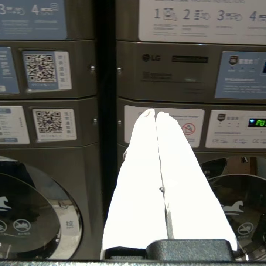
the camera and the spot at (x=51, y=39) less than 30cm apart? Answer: nope
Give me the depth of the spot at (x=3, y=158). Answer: ~66.0cm
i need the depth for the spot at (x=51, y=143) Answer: ~63.7cm
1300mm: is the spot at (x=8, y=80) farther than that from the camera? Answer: nope
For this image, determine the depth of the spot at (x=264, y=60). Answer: ~52.7cm
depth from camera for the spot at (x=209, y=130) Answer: ~60.9cm
